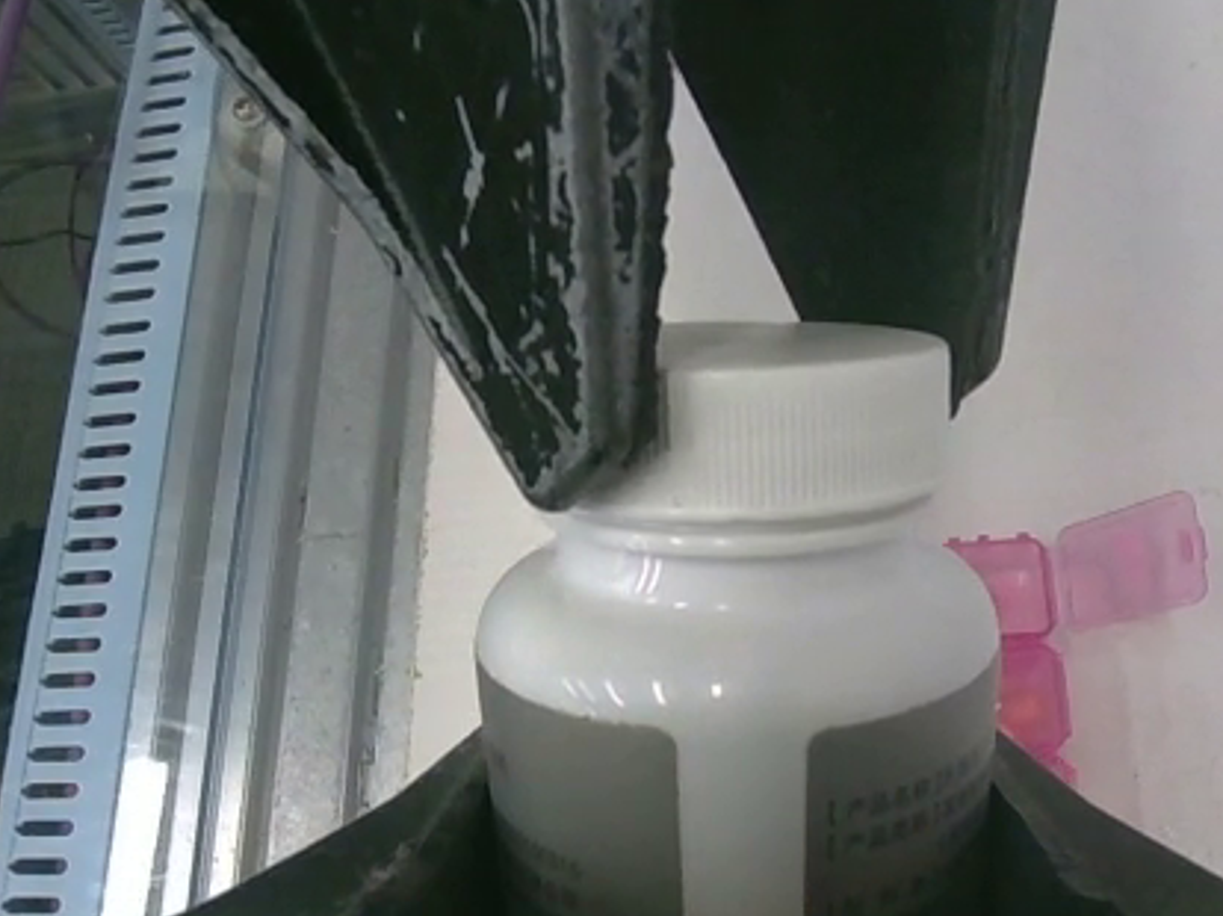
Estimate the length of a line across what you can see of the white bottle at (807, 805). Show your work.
True span ~ 4.5 cm
Endpoints: (494, 805), (982, 805)
Span in the image = 982 - 494 = 488 px
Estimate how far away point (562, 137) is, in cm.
7.7
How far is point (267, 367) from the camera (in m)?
0.368
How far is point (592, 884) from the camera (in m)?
0.098
